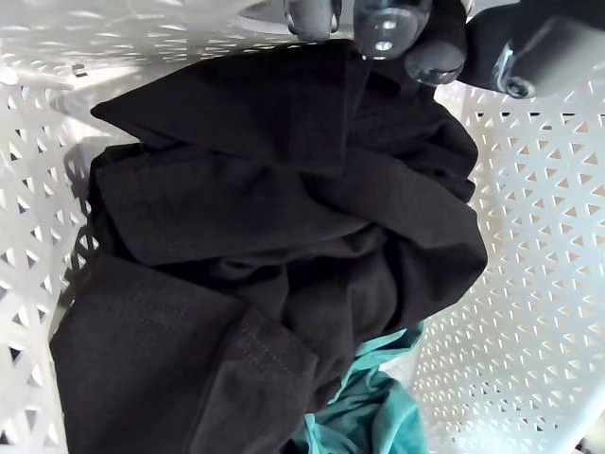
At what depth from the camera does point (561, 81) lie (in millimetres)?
49

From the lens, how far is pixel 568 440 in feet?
0.613

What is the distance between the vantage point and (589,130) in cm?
13.3

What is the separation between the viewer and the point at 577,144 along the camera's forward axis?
0.133m

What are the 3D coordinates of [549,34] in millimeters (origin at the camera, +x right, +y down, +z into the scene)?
(35, -30, 42)

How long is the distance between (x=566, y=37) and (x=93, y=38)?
0.301ft

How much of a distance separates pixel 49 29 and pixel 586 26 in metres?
0.098

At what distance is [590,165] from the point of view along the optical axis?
0.451ft

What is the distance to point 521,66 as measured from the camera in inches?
1.87

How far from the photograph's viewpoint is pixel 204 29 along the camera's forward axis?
66mm

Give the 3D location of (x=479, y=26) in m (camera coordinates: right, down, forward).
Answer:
(0.031, -0.038, 0.052)

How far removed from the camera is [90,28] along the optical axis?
5.7 centimetres

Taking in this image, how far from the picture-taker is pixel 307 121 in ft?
0.280

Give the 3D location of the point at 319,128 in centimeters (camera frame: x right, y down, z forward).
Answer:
(0.2, -3.2, 8.5)
